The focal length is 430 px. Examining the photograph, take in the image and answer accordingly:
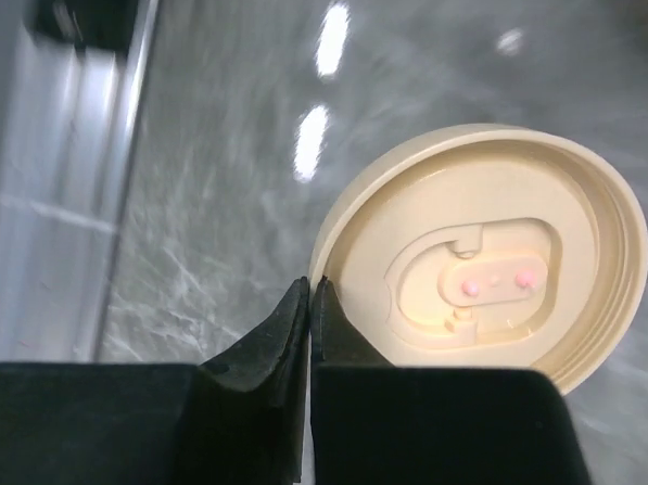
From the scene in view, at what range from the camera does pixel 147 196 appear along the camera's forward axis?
27.8cm

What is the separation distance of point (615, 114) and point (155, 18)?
279mm

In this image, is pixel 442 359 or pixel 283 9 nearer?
pixel 442 359

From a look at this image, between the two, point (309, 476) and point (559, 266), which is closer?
point (309, 476)

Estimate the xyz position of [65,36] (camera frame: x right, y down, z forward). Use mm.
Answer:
(-168, -134, 275)

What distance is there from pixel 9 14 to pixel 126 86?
0.330 ft

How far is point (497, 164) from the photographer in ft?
0.442

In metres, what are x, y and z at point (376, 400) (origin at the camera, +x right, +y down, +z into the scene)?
(0.004, 0.012, 0.032)

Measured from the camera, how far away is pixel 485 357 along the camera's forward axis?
0.539 ft

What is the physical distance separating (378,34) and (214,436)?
9.89 inches

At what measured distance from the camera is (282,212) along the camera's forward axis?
0.262 m

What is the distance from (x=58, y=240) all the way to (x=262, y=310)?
5.94 inches

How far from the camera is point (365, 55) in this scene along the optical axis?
248mm

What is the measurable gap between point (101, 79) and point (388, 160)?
232 millimetres

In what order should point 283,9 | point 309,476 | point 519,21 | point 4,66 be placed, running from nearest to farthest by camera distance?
point 309,476 → point 519,21 → point 283,9 → point 4,66

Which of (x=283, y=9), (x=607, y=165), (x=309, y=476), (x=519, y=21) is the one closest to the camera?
(x=309, y=476)

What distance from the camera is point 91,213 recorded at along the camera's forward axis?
285 mm

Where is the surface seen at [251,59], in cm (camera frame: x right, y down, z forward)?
(-4.5, -11.3, 26.0)

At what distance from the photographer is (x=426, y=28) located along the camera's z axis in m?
0.241

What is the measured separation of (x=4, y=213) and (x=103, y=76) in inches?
4.72

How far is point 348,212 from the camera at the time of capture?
0.427ft

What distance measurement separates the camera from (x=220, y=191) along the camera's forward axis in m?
0.269

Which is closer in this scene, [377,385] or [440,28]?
[377,385]
